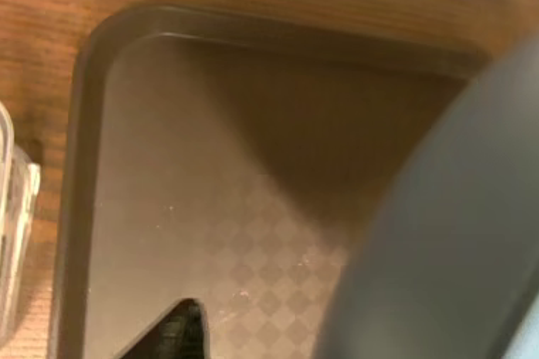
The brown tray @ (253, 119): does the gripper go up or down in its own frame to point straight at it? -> down
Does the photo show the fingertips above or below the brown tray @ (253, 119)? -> below
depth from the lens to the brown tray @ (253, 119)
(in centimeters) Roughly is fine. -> 28
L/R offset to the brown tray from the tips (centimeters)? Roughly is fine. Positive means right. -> -3
